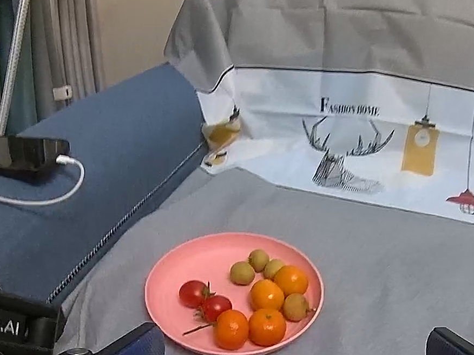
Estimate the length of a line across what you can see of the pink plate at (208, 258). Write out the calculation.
Physical span ≈ 19.7 cm
Edge pixels: (145, 299), (323, 292)
Span in the image = √((323 - 145)² + (299 - 292)²) = 178 px
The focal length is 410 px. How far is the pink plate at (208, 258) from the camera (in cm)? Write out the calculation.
Distance = focal length · physical span / span in the image = 410 · 19.7 / 178 = 45.4 cm
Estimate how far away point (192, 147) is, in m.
0.709
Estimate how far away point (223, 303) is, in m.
0.414
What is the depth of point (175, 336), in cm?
38.7
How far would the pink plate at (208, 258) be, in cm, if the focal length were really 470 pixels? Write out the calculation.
Distance = focal length · physical span / span in the image = 470 · 19.7 / 178 = 52.0 cm
